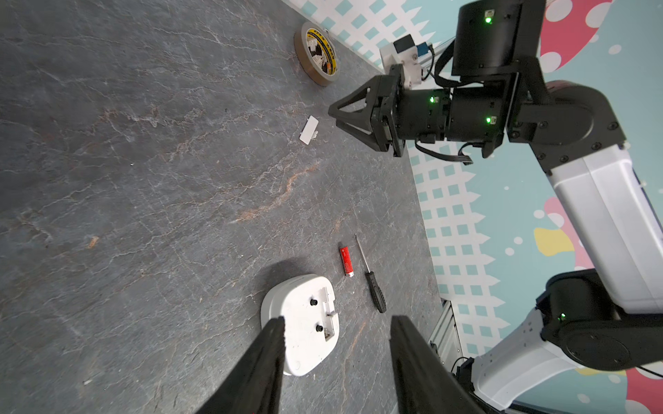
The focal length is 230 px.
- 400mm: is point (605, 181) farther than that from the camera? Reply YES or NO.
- NO
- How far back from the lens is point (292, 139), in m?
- 0.355m
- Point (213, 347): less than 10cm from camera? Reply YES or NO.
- NO
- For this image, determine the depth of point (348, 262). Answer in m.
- 0.385m
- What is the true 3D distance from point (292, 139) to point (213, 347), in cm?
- 26.2cm
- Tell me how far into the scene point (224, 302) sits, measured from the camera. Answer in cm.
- 23.8cm
